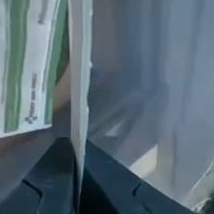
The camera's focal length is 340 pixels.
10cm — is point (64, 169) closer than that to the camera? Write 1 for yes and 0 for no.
1
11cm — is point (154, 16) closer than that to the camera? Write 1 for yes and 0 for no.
0
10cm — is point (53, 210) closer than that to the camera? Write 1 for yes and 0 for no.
1
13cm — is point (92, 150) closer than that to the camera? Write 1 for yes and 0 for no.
1
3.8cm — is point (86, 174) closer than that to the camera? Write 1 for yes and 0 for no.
0
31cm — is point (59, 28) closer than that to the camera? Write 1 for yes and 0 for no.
1
